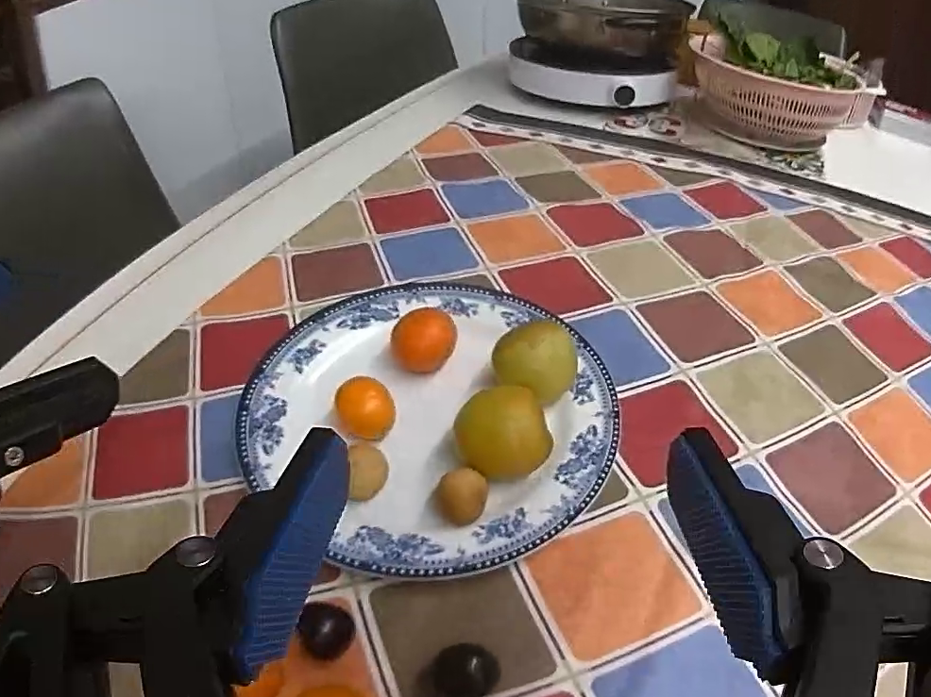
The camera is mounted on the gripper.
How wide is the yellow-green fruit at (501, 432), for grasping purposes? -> 5 cm
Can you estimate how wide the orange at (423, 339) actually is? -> 4 cm
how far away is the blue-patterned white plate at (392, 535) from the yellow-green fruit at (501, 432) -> 7 cm
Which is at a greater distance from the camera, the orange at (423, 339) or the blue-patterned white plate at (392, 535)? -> the orange
